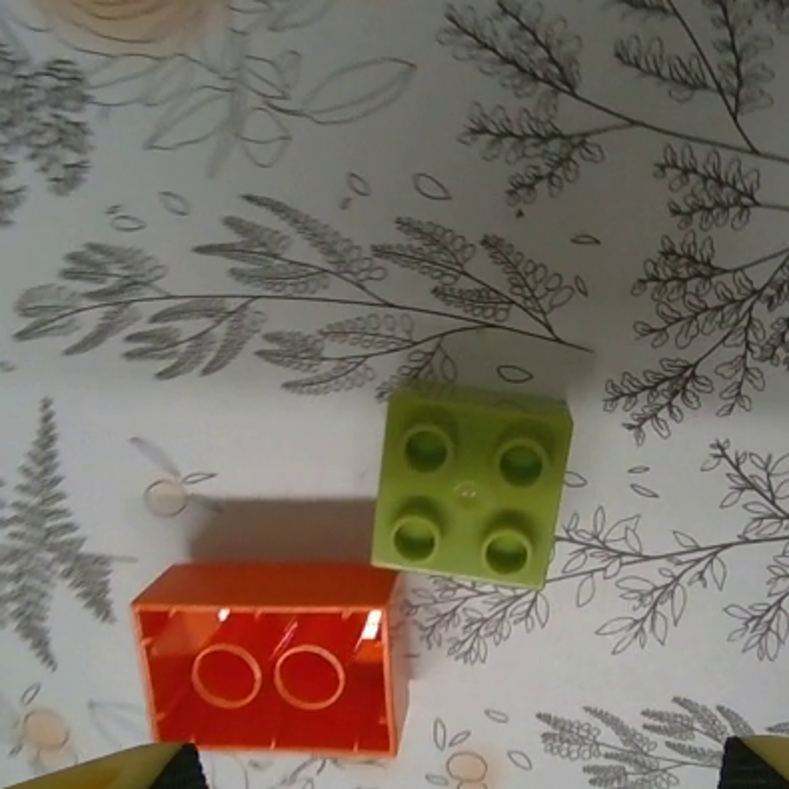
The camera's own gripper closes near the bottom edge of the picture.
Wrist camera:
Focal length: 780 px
### Break down the path from the hand to the lime green brick at (480, 482) into its three gripper-frame parts.
To get to the lime green brick at (480, 482): 0.3 centimeters to the right, 1.4 centimeters up and 5.2 centimeters forward.

### how far ahead of the gripper tips is the orange brick at (272, 656) along its axis
It's 4.9 centimeters.

### is it lined up with the orange brick at (272, 656) within 2 centimeters or not
No.

